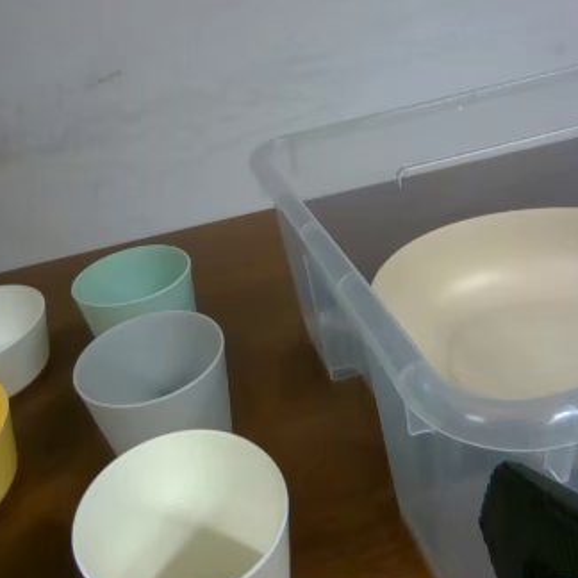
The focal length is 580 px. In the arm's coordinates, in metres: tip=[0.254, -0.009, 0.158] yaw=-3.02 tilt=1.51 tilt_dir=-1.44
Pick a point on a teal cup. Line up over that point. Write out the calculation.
Teal cup: at (134, 282)
Spot straight below the gripper: below the image
Gap right in the image ≈ -0.075 m
Gap up in the image ≈ 0.284 m
Image right, in the arm's axes = (cos(yaw), sin(yaw)) = (cos(-3.02), sin(-3.02)) = (-0.993, -0.121)
Image up, in the arm's axes = (-sin(yaw), cos(yaw)) = (0.121, -0.993)
Move = gap right × image right + gap up × image up = -0.075 × (-0.993, -0.121) + 0.284 × (0.121, -0.993) = (0.109, -0.273) m
Target = tip + move = (0.254, -0.009) + (0.109, -0.273) = (0.363, -0.282) m
Length of the move = √(0.109² + (-0.273)²) = 0.294 m
Lined up before the move (within 0.02 m)? 0.294 ≥ 0.02, so no
